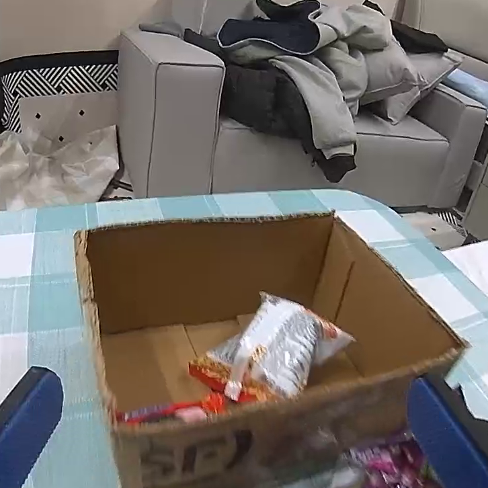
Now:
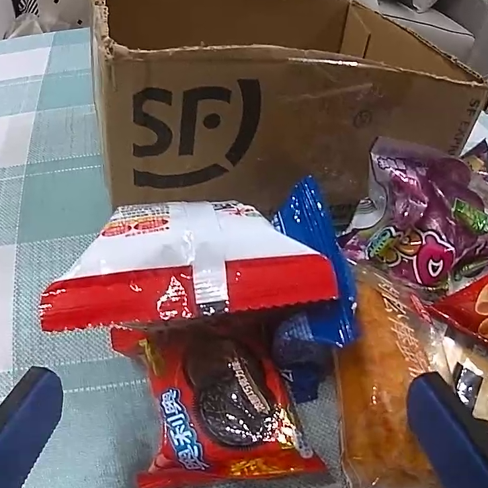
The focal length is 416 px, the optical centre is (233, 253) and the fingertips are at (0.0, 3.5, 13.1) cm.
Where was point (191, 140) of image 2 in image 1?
[192, 466]
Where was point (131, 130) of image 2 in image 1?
[139, 468]
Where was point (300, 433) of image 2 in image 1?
out of view
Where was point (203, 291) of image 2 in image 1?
out of view
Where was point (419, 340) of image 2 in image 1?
out of view
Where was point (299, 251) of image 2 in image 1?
out of view
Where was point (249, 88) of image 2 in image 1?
[241, 435]
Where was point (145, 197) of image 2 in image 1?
out of view
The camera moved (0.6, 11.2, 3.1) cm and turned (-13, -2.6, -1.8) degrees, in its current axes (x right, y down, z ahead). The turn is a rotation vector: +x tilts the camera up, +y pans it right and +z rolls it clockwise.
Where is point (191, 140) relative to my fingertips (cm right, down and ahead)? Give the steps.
In image 1: (192, 466)
Lens distortion: too large to triangulate
Depth ≈ 17.1 cm
Right of the camera ≈ -1.8 cm
Down from the camera ≈ -4.8 cm
From the fingertips = (right, down, depth) − fingertips = (-1.8, -4.8, 17.1) − (0.0, 3.5, 13.1) = (-1.8, -8.3, 4.0) cm
If I closed now, would that point be between the fingertips? no
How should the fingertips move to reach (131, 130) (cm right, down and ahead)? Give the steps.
In image 1: (139, 468)
Lens distortion: too large to triangulate
Depth ≈ 15.8 cm
Right of the camera ≈ -4.1 cm
Down from the camera ≈ -4.9 cm
From the fingertips = (right, down, depth) − fingertips = (-4.1, -4.9, 15.8) − (0.0, 3.5, 13.1) = (-4.1, -8.4, 2.7) cm
If I closed now, would that point be between the fingertips? no
